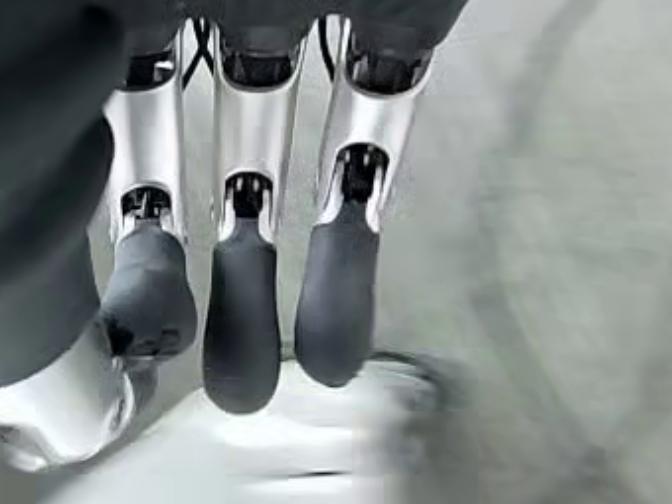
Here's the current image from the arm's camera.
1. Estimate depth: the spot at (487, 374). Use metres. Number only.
0.655
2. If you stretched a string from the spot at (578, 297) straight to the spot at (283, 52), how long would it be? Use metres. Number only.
0.603
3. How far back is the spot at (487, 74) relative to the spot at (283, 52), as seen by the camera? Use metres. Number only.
0.597
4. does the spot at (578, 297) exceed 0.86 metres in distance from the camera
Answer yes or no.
No.
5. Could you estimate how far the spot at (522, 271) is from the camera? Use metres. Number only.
0.672
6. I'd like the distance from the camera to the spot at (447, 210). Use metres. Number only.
0.690
